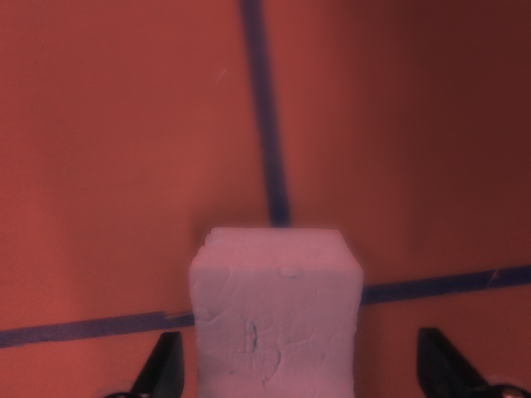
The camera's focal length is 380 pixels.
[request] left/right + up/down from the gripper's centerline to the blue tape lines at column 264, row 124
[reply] left: 1.4 cm and up: 9.0 cm
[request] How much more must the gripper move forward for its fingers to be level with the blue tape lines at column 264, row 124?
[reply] approximately 2.8 cm
